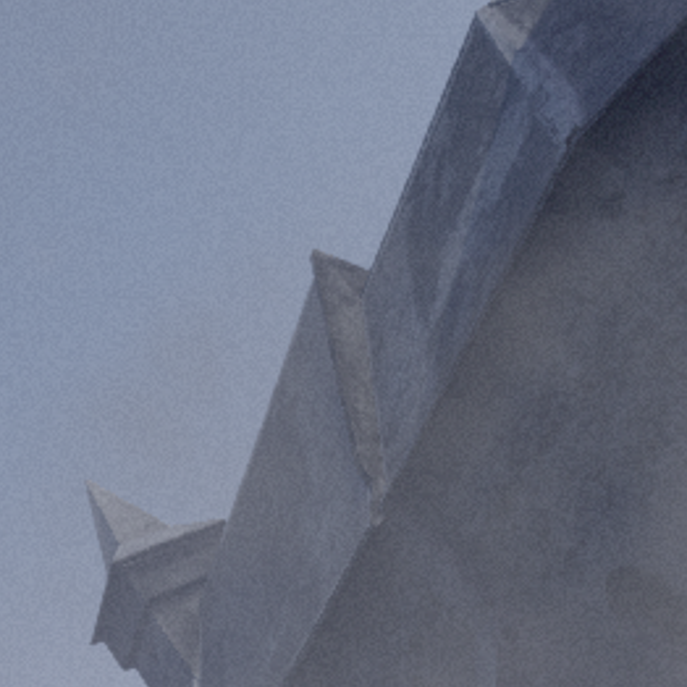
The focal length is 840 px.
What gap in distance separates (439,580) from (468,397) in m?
2.91

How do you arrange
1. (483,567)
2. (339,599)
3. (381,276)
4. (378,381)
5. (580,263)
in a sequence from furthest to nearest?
(381,276) → (378,381) → (339,599) → (483,567) → (580,263)

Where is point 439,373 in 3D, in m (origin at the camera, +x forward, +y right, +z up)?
(12.49, 1.31, -0.50)

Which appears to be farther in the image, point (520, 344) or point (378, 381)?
point (378, 381)

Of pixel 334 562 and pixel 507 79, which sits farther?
pixel 334 562

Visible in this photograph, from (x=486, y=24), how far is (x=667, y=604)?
9.24 meters

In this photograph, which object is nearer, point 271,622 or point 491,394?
point 491,394

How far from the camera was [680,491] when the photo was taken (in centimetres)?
1035

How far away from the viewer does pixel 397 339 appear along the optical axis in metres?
14.9

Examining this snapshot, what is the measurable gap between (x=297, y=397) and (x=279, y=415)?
1526mm

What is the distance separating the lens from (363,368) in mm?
16086

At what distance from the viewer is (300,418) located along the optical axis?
18.3m

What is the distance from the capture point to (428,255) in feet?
47.2

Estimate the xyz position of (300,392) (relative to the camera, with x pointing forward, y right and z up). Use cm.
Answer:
(1873, -106, -116)

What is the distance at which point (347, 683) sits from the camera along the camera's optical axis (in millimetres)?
14768

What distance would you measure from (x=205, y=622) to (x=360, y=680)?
11.0 m

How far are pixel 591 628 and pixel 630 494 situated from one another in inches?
83.1

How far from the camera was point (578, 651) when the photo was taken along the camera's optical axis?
462 inches

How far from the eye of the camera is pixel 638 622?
37.0 ft

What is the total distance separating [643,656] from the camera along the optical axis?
11.1 meters

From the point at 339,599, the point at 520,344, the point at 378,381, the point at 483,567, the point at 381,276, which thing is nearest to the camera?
the point at 520,344

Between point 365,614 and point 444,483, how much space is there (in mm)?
3018

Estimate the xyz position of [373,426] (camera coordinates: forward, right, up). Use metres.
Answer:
(14.73, 0.44, -1.50)
